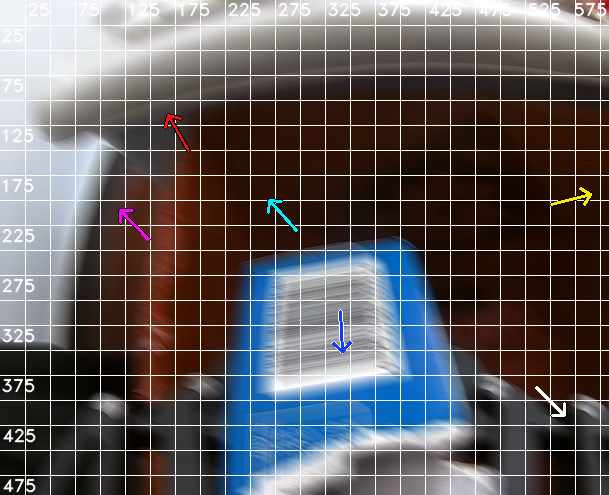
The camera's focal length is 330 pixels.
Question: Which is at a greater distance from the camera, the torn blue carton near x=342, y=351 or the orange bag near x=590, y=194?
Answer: orange bag

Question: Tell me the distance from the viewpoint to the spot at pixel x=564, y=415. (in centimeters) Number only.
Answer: 5.7

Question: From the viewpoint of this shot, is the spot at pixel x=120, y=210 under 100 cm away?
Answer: Yes.

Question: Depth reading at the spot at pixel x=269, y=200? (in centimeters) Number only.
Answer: 23.1

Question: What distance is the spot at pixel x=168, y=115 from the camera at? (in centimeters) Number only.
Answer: 17.7

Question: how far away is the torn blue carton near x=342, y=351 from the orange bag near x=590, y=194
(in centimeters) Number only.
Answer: 26.4

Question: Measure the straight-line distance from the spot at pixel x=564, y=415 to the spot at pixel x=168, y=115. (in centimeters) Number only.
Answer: 22.7

